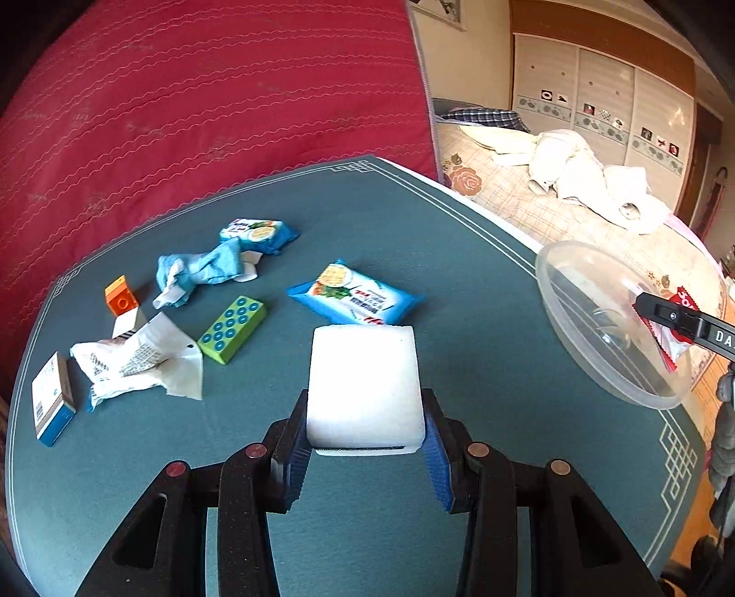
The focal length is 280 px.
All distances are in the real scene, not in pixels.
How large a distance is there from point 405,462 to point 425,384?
0.058 m

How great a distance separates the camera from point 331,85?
1.685 feet

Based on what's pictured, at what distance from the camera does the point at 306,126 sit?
0.540 metres

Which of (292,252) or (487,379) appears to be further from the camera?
(292,252)

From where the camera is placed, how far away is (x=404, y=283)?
26.5 centimetres

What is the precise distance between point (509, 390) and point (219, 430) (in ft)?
0.684

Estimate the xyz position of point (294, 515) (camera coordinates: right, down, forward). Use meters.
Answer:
(-0.043, 0.111, 0.134)

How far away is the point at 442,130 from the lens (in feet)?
3.175

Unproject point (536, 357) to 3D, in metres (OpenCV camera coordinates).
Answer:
(0.138, 0.027, 0.204)

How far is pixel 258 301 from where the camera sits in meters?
0.228

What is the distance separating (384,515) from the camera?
0.135m

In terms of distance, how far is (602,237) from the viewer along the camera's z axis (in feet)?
2.244

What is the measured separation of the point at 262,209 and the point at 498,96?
332.3 centimetres

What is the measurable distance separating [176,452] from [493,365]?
24.4 centimetres

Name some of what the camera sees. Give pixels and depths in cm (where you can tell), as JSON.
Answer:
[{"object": "green studded brick", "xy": [232, 329], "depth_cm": 20.9}, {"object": "teal table mat", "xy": [460, 276], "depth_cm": 27.2}, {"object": "orange brick", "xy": [121, 295]}, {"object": "white foam block", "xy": [365, 388], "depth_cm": 10.5}]

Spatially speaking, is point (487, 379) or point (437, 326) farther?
point (437, 326)

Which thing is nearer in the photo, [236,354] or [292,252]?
[236,354]

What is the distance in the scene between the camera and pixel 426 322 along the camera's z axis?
0.764 ft
